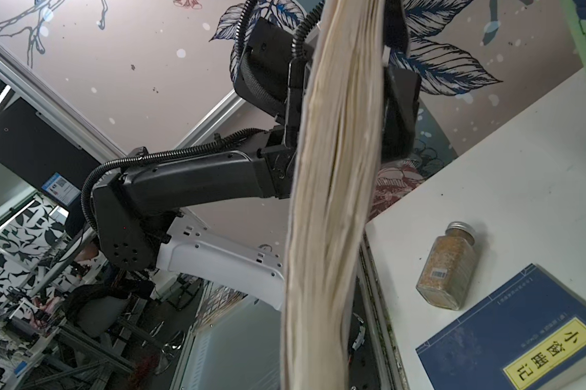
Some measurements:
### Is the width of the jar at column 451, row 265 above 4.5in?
no

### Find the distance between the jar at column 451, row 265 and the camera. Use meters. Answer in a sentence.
Along the camera's viewing axis, the jar at column 451, row 265 is 0.471m out.

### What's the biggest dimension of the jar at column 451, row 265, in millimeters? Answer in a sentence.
A ruler laid along the jar at column 451, row 265 would read about 120mm.

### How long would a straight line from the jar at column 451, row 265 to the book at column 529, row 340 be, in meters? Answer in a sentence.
The distance from the jar at column 451, row 265 to the book at column 529, row 340 is 0.120m.

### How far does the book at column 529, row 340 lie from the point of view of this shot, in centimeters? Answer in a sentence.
Seen from the camera, the book at column 529, row 340 lies at a depth of 38.0cm.

